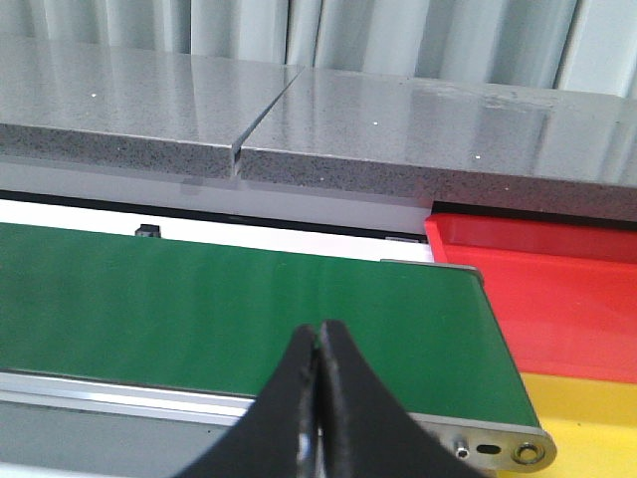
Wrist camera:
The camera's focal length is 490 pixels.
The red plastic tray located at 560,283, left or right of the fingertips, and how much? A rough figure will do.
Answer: Right: 0.24 metres.
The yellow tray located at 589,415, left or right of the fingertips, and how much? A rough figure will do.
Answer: Right: 0.18 metres.
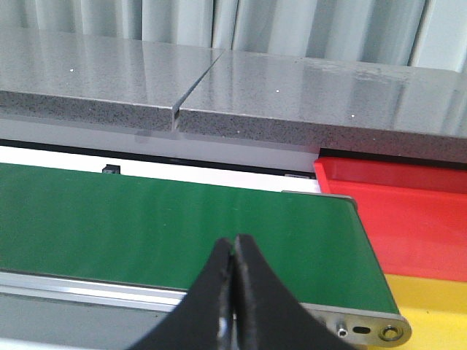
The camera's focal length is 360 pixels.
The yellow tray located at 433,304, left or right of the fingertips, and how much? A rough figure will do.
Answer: Right: 0.18 metres.
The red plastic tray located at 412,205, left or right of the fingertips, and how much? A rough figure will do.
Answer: Right: 0.25 metres.
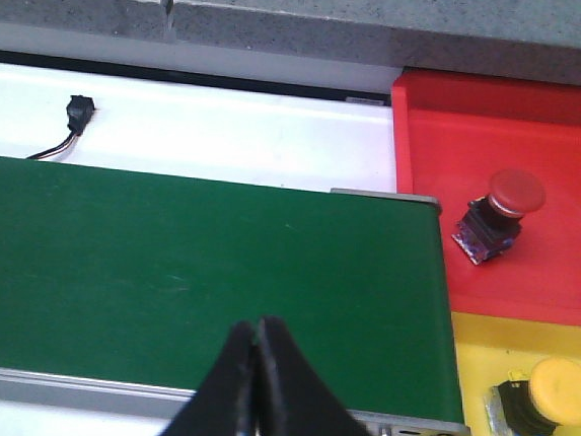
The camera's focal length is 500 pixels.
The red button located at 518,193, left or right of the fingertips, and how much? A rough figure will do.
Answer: Right: 0.18 metres.
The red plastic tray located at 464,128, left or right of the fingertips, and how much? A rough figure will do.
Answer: Right: 0.20 metres.
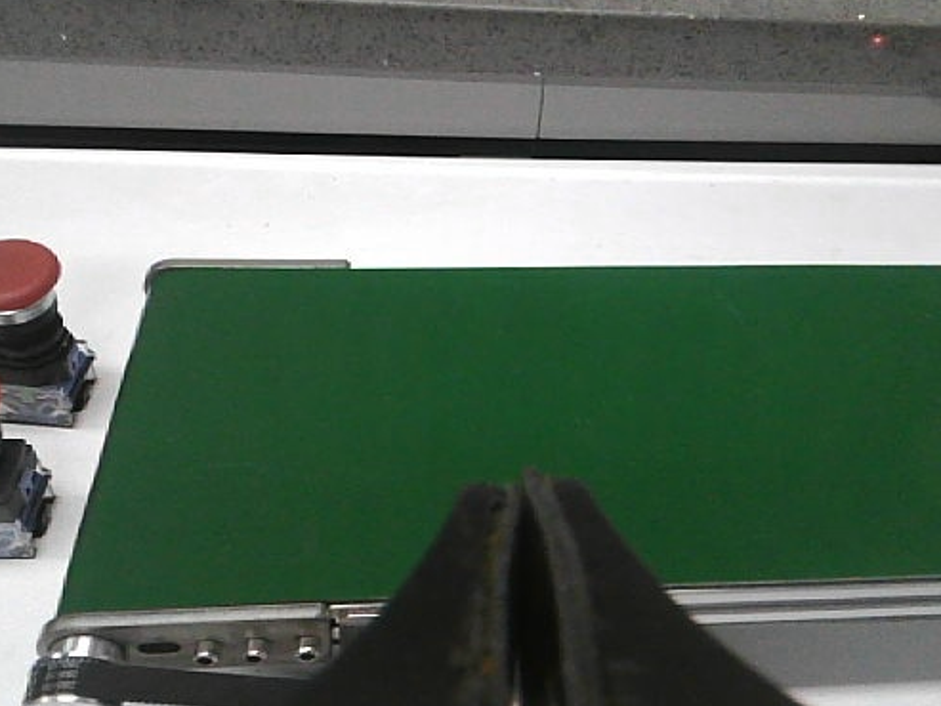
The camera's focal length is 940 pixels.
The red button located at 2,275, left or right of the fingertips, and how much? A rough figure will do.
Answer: Left: 0.19 metres.
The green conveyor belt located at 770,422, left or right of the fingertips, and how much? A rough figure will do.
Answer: Right: 0.10 metres.
